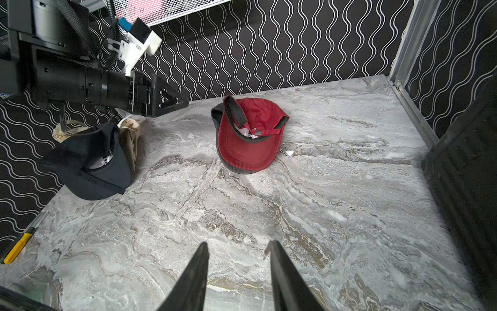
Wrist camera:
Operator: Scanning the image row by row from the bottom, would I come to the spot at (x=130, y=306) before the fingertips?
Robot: yes
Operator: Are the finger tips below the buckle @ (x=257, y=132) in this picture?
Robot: yes
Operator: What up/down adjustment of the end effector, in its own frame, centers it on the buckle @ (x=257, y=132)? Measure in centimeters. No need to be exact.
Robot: down by 9 centimetres
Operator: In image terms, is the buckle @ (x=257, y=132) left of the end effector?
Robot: no
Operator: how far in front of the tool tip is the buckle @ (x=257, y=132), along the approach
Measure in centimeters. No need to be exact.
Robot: 41 centimetres
